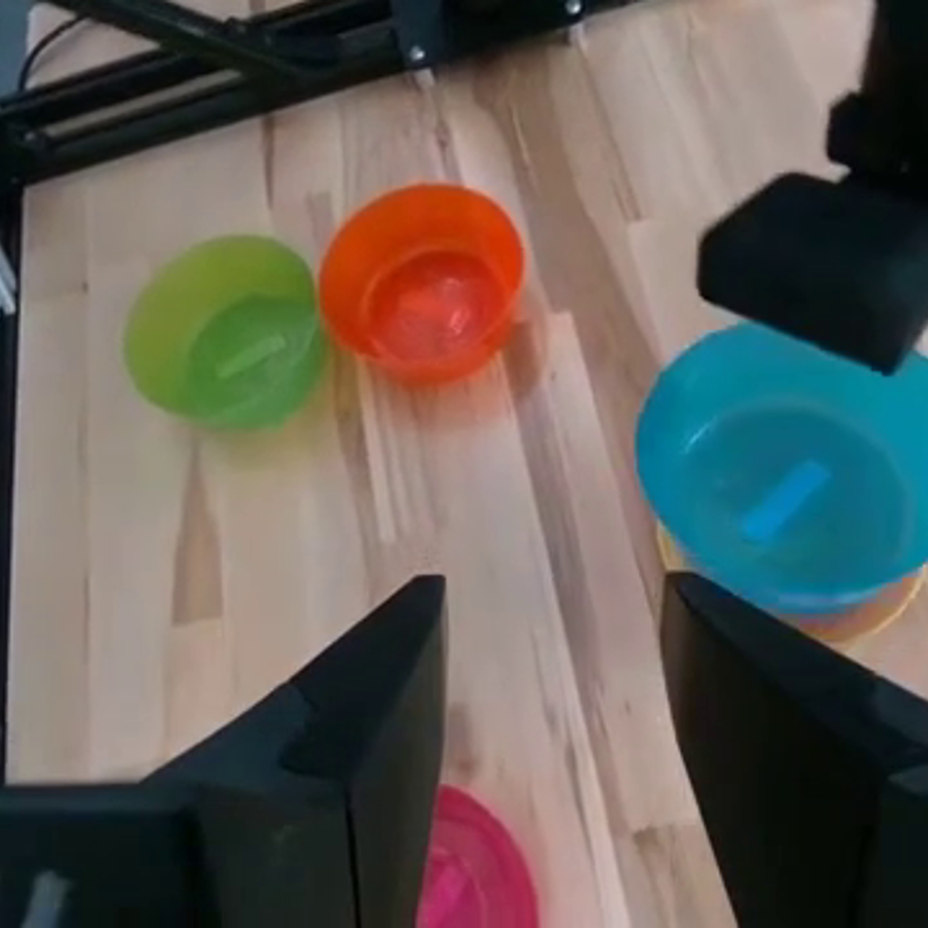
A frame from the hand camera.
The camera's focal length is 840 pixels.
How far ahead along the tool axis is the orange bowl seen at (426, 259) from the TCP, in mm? approximately 432 millimeters
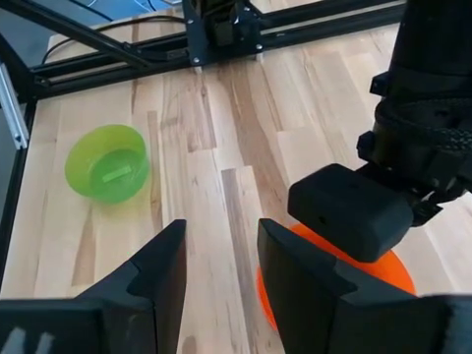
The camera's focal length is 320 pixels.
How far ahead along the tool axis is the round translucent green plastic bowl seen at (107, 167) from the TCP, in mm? approximately 364 millimeters
